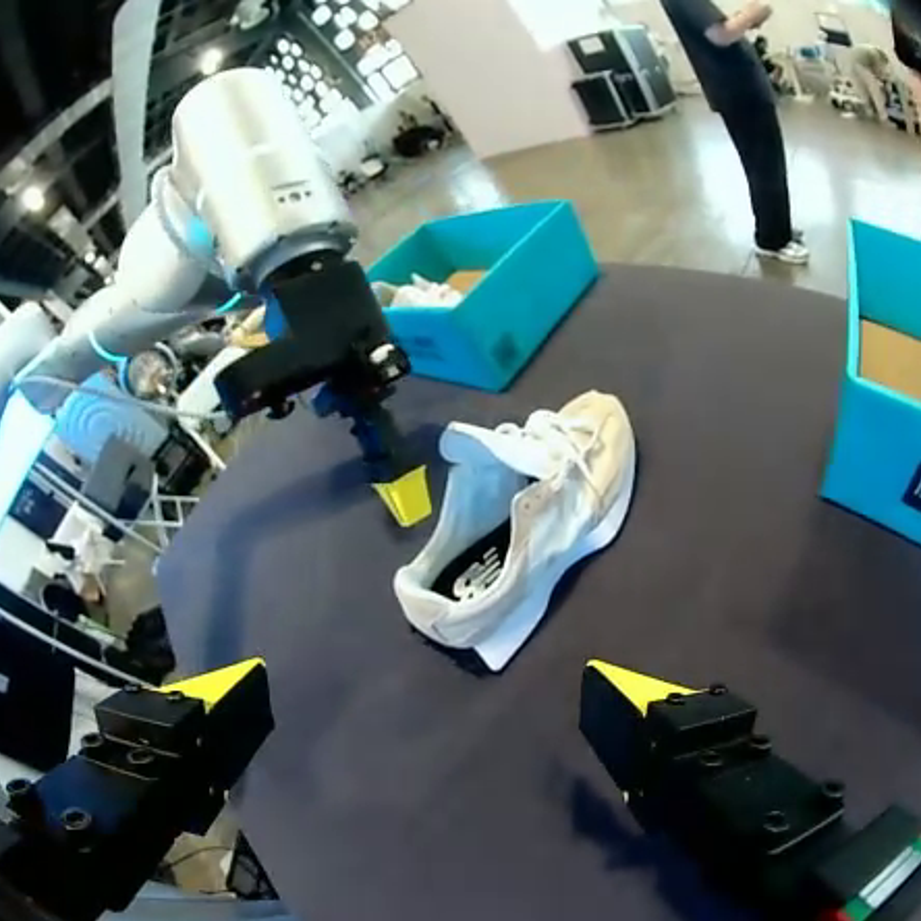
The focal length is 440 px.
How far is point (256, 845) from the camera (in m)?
0.370
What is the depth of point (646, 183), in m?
2.286
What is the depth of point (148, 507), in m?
2.529
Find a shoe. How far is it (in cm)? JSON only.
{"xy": [534, 521], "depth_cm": 31.8}
